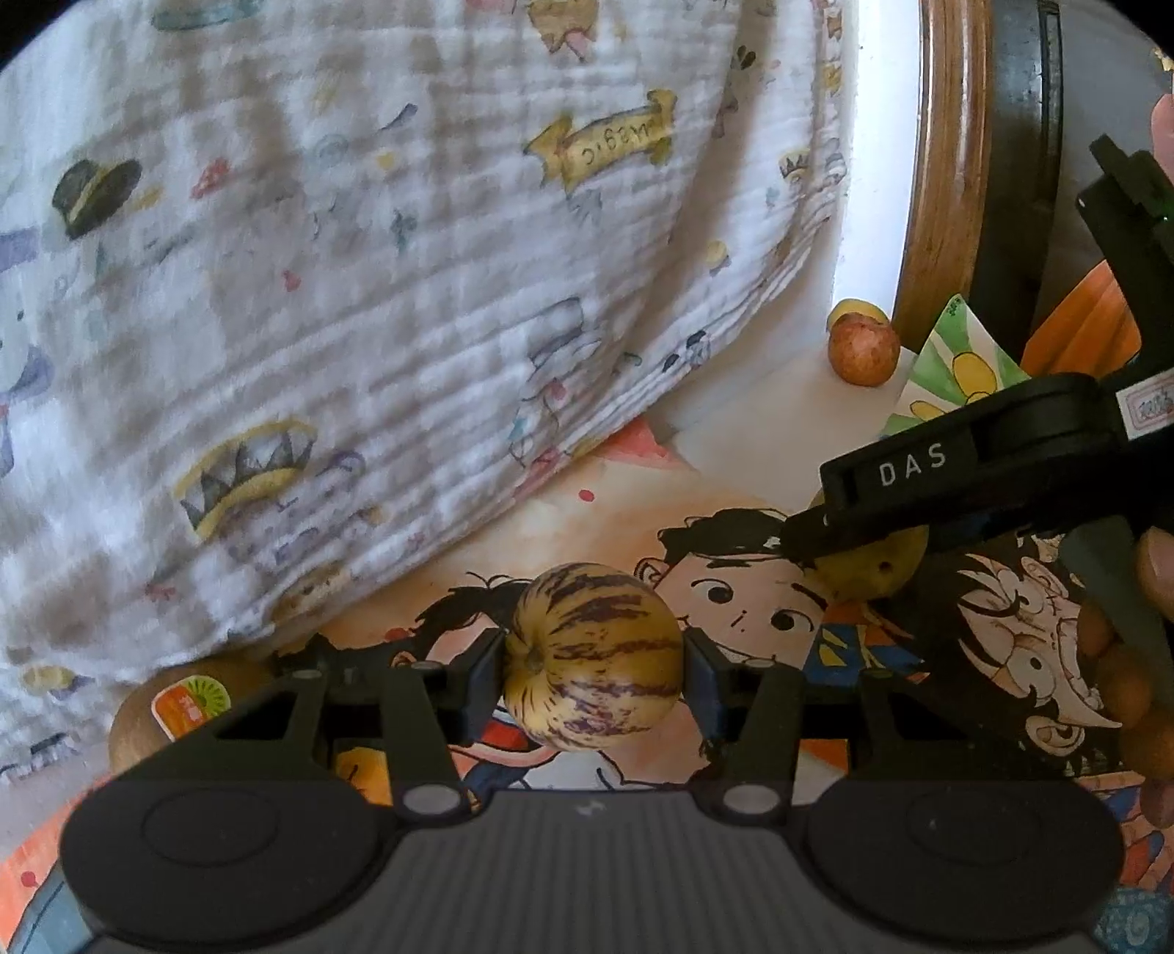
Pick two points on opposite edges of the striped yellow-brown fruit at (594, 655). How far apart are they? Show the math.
True size ~ 4.6 cm
Endpoints: (589, 749), (599, 565)
Size in pixels = sqrt((599 - 589)**2 + (749 - 565)**2) = 184 px
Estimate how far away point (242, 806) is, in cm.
5.0
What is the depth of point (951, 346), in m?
0.42
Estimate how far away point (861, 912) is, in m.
0.04
